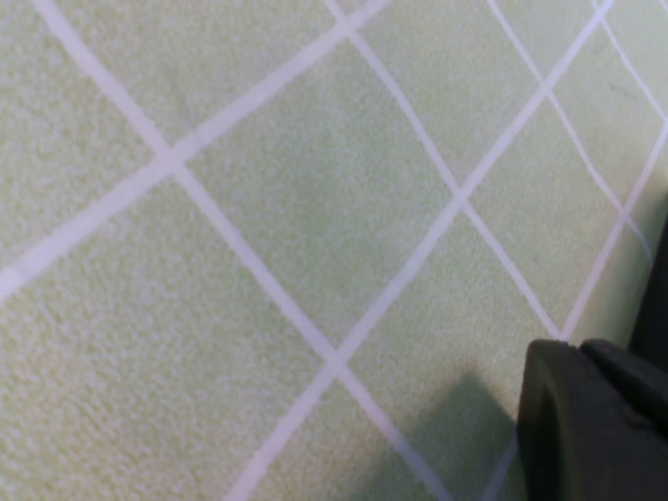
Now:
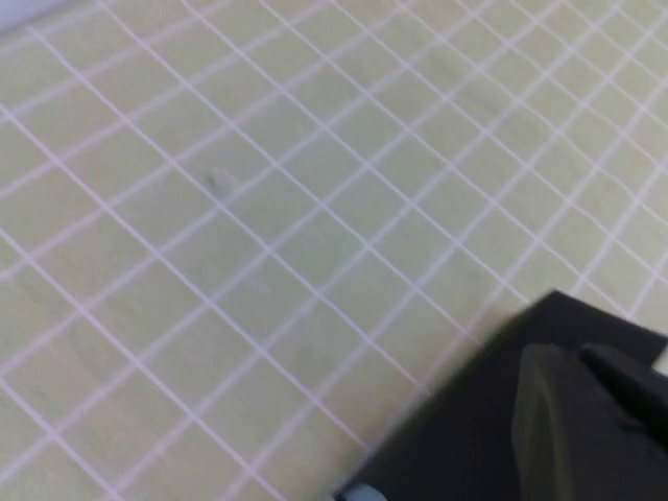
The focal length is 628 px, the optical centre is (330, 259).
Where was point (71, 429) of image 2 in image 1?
out of view
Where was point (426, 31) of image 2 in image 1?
out of view
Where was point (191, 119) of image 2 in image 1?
out of view
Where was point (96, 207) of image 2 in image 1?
out of view
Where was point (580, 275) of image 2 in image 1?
out of view
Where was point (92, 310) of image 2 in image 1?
out of view
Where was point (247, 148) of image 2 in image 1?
out of view
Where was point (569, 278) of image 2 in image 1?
out of view
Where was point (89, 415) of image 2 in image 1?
out of view
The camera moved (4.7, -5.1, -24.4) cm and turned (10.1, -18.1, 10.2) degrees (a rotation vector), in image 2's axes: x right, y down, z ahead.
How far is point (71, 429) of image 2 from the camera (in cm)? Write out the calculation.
In image 1: out of view, so can't triangulate
Depth by eye ~ 30.0 cm
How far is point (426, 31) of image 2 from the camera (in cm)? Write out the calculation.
In image 1: out of view, so can't triangulate
Depth by eye ~ 52.3 cm
